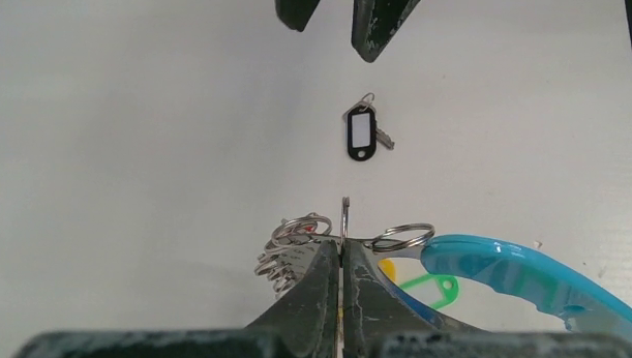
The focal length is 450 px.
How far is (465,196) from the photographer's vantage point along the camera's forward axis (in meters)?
0.30

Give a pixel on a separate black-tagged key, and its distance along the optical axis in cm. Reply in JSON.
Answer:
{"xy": [361, 132], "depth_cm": 34.6}

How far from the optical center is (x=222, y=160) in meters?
0.37

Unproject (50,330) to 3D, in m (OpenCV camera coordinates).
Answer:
(-0.194, 0.111, 0.333)

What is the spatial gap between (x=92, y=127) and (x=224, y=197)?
6.67 inches

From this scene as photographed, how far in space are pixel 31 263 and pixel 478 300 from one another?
34.4 centimetres

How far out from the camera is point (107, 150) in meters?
0.41

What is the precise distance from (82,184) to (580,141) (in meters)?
0.40

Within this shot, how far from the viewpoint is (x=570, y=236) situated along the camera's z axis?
0.27 metres

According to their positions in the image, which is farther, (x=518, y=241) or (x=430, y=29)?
(x=430, y=29)

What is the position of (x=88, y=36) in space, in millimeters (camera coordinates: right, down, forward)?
(-246, -154, 507)

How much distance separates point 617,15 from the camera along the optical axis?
13.53 inches

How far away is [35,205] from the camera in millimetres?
401

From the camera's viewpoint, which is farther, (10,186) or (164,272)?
(10,186)

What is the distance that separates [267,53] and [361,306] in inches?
14.43

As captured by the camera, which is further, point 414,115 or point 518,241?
point 414,115

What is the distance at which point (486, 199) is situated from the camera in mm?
295

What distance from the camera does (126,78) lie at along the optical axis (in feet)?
1.50
